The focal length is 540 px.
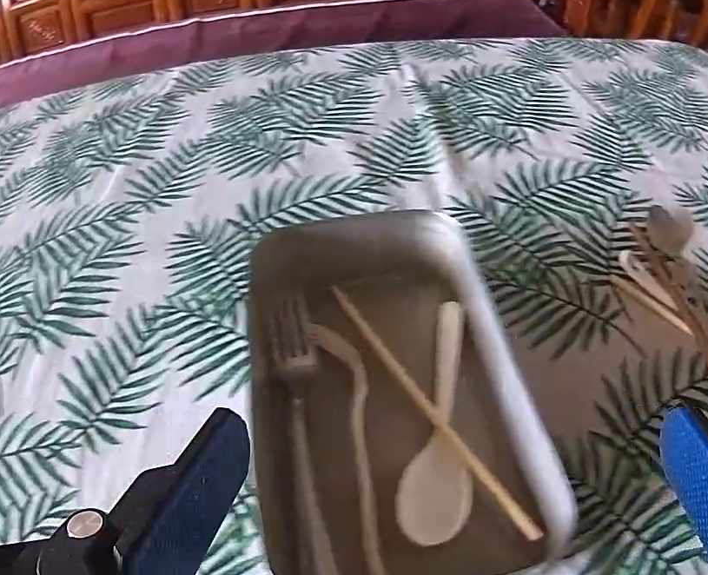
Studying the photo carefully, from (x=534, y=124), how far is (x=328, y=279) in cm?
27.9

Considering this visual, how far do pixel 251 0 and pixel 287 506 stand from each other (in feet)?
3.97

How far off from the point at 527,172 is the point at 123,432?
36.1 cm

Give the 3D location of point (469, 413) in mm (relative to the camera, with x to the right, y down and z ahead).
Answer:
(60, 68, 274)

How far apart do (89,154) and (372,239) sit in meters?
0.35

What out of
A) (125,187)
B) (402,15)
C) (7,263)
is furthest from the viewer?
(402,15)

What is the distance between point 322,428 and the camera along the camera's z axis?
0.28m

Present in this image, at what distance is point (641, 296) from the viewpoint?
0.32m

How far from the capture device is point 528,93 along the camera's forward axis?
52.4 centimetres

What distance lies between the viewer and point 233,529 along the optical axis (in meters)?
0.24

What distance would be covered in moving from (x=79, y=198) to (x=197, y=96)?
0.19m

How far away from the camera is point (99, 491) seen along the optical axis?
0.26 metres

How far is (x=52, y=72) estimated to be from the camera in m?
0.99

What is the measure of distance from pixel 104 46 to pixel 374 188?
987 millimetres

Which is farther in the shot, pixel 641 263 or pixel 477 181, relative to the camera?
pixel 477 181

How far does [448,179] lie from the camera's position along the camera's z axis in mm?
420

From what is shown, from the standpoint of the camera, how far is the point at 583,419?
265 mm

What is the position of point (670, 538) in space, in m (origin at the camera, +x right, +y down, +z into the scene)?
(0.150, 0.129, 0.211)

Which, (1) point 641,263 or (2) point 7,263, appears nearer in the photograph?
(1) point 641,263

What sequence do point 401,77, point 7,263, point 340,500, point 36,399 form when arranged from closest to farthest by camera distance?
point 340,500 → point 36,399 → point 7,263 → point 401,77

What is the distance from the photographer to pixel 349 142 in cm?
46.6

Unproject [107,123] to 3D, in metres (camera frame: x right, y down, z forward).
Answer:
(-0.285, -0.176, 0.538)

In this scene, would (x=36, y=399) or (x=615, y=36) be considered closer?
(x=36, y=399)
